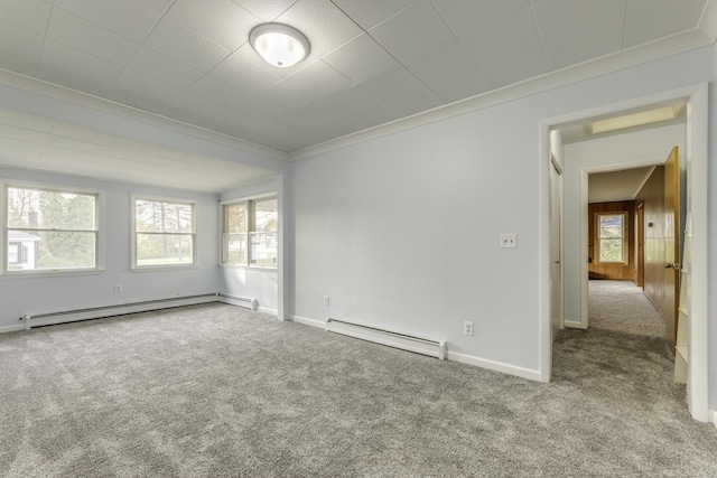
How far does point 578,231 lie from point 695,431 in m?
2.92

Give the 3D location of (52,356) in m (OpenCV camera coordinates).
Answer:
(-3.08, 1.18, 3.15)

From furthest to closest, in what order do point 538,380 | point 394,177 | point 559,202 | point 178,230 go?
point 178,230 > point 559,202 > point 394,177 > point 538,380

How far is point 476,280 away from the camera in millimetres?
2889

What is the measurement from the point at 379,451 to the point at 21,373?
321cm

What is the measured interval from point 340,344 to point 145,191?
4448mm

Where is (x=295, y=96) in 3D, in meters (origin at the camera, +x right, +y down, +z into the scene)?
(-0.57, -1.28, 2.82)

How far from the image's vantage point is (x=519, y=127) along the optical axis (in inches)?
105

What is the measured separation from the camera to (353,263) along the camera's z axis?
153 inches

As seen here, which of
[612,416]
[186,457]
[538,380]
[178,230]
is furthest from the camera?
[178,230]

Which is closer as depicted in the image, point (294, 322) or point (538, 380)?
point (538, 380)

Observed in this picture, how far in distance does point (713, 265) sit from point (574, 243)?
8.26 ft

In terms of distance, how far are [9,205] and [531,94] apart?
21.2 feet

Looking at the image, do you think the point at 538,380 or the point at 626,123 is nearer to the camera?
the point at 538,380

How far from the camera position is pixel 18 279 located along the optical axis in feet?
14.0

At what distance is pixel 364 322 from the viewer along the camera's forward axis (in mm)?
3744

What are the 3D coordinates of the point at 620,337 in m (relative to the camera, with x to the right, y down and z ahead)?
(3.09, 1.16, 3.70)

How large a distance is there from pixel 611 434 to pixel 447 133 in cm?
257

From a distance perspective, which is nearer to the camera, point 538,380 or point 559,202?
point 538,380

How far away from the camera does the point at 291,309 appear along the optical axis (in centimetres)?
463

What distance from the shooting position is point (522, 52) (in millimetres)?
2158

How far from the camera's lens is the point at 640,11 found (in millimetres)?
1789

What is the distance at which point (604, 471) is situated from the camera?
5.07 ft
